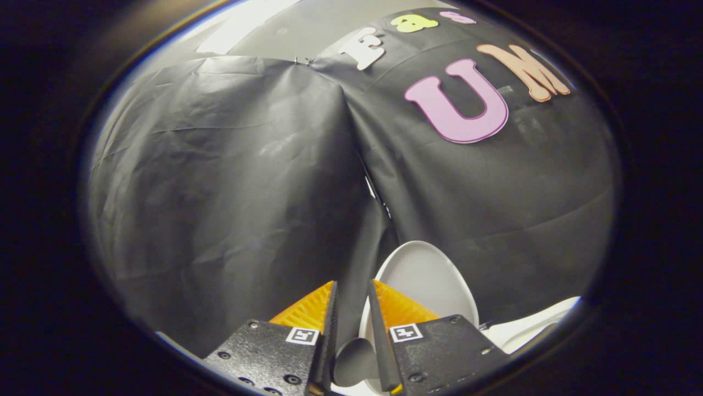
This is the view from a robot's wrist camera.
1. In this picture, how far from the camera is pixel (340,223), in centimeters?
41.1 centimeters, roughly.
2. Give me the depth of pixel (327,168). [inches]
Pixel (327,168) sits about 17.4 inches away.
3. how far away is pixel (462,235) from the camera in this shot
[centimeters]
40.7 centimeters or so.
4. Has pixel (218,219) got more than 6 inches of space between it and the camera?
Yes.
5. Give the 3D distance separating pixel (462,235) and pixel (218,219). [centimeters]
Somewhere around 58.0 centimeters.
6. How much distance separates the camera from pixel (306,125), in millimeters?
Approximately 482 millimeters.
